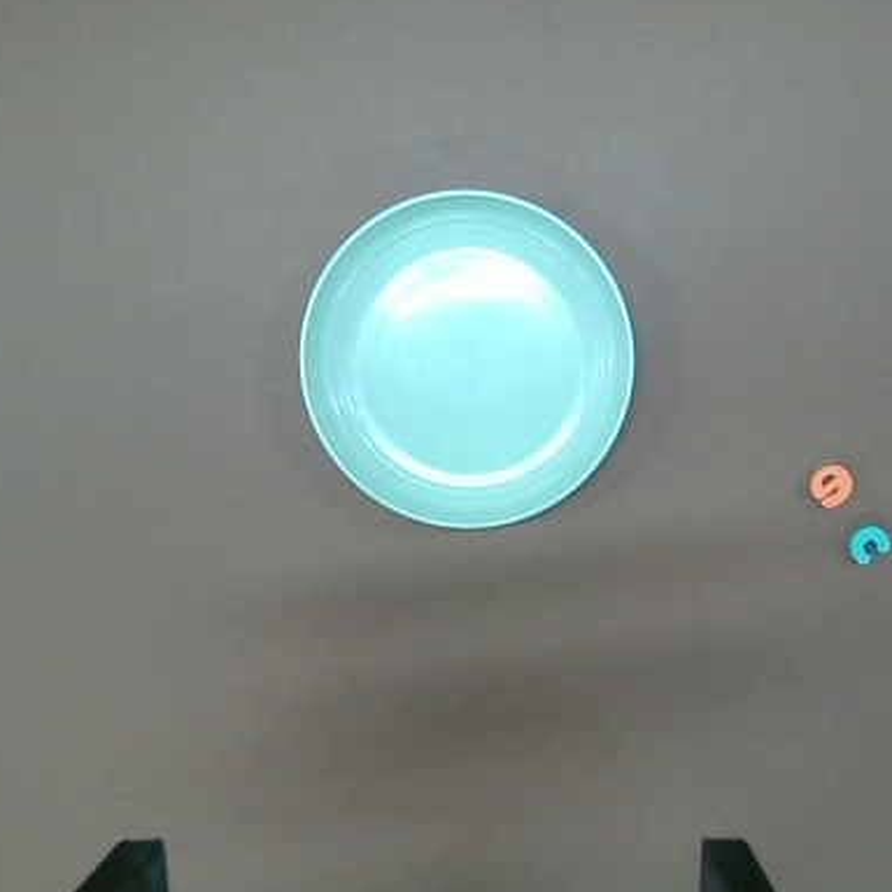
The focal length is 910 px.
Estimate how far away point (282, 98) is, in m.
0.53
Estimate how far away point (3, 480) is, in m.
0.57
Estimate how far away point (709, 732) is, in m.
0.60
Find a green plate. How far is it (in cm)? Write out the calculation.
Position in the image: (466, 359)
Edges: (466, 192), (466, 529)
Size in pixels = 529 - 192 = 337 px
Physical size ~ 19.8 cm
Depth = focal length * physical size / size in pixels = 910 * 19.8 / 337 = 53.5 cm
